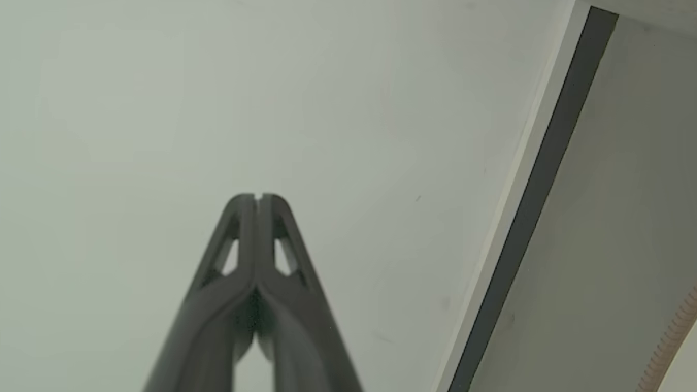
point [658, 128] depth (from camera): 64.5 cm.
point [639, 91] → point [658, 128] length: 5.6 cm.
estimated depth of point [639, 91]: 67.1 cm.
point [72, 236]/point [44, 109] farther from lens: Point [72, 236].
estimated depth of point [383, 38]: 64.0 cm.
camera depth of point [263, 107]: 65.0 cm.
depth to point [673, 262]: 61.7 cm.
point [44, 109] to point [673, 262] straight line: 76.9 cm.
